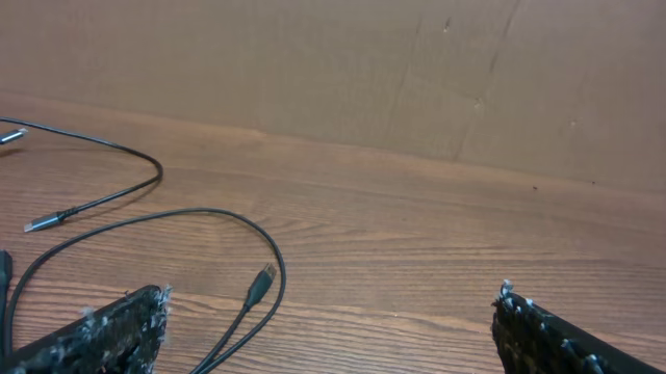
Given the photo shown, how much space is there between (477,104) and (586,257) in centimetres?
30.1

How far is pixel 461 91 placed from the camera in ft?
1.949

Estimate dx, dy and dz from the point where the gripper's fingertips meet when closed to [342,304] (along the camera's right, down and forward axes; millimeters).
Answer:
(9, 73, 213)

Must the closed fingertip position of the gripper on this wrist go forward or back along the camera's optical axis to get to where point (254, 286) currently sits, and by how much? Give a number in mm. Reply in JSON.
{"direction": "forward", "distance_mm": 201}

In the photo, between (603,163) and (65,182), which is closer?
(65,182)

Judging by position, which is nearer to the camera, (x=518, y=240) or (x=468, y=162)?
(x=518, y=240)

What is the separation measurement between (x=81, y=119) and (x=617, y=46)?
88.3 centimetres

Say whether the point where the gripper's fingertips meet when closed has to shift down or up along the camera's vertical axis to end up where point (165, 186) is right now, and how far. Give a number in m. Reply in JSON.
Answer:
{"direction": "up", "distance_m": 0.035}

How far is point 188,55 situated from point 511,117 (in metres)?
0.575

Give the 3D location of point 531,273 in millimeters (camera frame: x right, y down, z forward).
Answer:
(232, 102, 395)

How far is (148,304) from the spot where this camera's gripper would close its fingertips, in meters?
0.048

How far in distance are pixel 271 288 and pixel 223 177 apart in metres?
0.203

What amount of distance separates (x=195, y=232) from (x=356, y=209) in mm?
200

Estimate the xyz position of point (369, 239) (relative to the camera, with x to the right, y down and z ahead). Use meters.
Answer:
(0.042, 0.061, 0.398)

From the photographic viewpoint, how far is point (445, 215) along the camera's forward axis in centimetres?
47.4

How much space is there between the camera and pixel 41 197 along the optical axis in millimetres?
356

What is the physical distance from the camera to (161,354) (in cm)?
24.0

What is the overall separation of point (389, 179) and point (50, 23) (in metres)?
0.579

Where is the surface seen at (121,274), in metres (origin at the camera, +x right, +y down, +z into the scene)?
(-0.185, 0.076, 0.291)

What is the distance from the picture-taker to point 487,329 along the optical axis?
0.313 metres

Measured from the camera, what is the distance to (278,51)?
0.550 m

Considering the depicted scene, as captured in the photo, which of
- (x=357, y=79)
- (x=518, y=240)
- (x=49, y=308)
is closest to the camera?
(x=49, y=308)

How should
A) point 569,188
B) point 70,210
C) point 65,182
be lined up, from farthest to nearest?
point 569,188 > point 65,182 > point 70,210

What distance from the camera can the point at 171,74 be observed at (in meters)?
0.561

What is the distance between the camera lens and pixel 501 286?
1.204ft

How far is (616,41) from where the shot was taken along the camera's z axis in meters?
0.560
